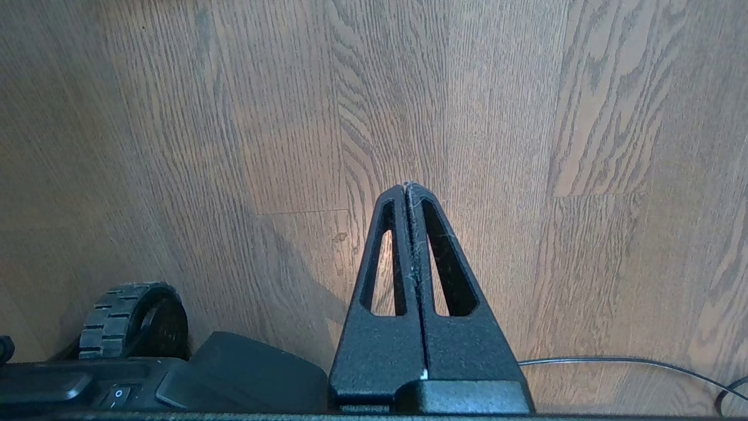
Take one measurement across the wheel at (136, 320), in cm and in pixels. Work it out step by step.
Actual size ≈ 12.1 cm
Opposite edges: (86, 320), (186, 320)
Size in pixels = 186 - 86 = 100 px
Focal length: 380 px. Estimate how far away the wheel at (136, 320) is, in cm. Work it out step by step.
Depth = focal length × actual size / size in pixels = 380 × 12.1 / 100 = 46.0 cm
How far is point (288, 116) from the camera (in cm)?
43.4
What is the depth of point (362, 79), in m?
0.415
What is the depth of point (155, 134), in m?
0.446
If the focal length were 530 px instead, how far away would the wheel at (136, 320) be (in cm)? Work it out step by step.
Depth = focal length × actual size / size in pixels = 530 × 12.1 / 100 = 64.1 cm
